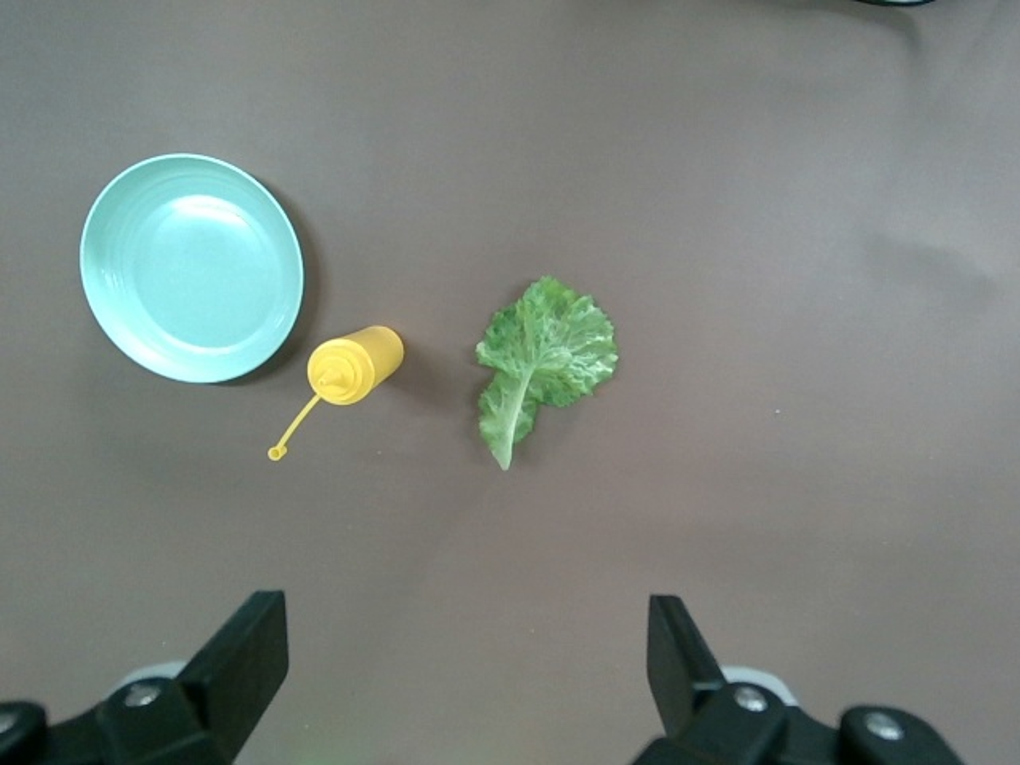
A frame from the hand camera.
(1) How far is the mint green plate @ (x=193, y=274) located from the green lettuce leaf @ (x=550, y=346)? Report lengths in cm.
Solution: 33.3
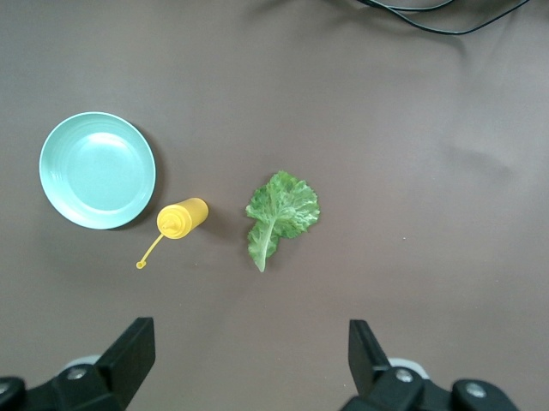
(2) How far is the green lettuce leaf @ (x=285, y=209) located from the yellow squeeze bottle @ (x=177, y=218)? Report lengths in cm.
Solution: 19.6
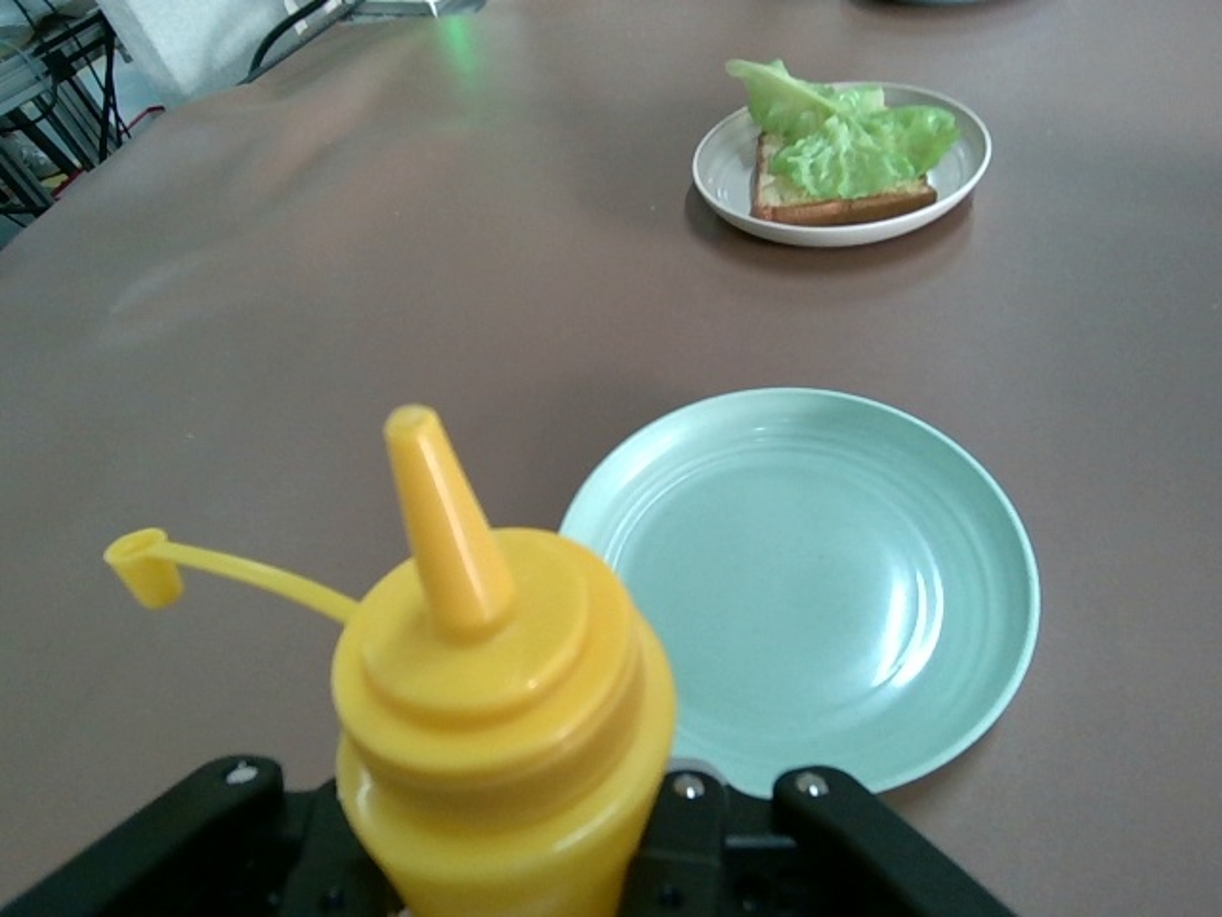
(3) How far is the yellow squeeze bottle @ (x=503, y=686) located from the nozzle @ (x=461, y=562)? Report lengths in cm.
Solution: 1.6
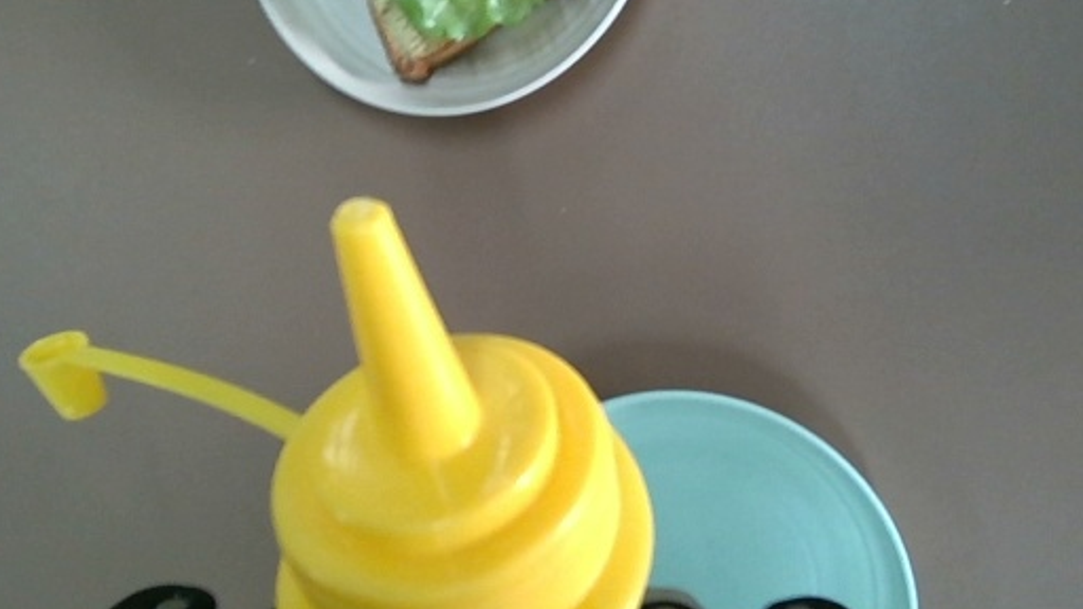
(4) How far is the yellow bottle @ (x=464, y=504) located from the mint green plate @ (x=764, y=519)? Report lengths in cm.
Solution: 31.3
